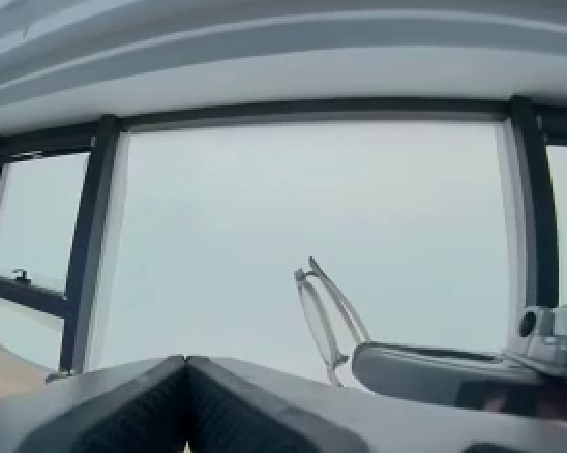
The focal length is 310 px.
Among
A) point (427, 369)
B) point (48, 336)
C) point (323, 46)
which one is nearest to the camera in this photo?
point (427, 369)

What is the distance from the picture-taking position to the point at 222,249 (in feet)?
3.75

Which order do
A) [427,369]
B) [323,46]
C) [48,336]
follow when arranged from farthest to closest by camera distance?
1. [48,336]
2. [323,46]
3. [427,369]

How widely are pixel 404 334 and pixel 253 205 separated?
677mm

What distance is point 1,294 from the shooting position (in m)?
1.12

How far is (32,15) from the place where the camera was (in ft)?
2.40

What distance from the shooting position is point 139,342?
1.11 metres

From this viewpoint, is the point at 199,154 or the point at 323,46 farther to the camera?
the point at 199,154

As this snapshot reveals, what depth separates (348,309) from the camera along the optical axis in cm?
104.2

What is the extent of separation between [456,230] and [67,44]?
1.68m

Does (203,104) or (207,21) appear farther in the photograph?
(203,104)

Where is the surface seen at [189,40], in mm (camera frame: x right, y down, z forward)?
(-288, -645, 934)

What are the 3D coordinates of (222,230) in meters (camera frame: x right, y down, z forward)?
(-0.223, 0.017, 1.156)

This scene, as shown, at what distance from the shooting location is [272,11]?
91.5 centimetres

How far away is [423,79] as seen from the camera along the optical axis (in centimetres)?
100.0

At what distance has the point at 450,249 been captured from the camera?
3.521 feet

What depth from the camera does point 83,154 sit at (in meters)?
1.24

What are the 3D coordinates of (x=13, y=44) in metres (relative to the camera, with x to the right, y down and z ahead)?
(-1.119, -0.822, 0.886)

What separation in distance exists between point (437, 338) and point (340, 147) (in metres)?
0.72

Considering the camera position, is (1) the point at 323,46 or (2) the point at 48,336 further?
(2) the point at 48,336

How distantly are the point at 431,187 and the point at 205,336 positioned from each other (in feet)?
3.13

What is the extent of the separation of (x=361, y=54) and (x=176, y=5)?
639mm

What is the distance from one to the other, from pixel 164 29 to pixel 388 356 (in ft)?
3.92
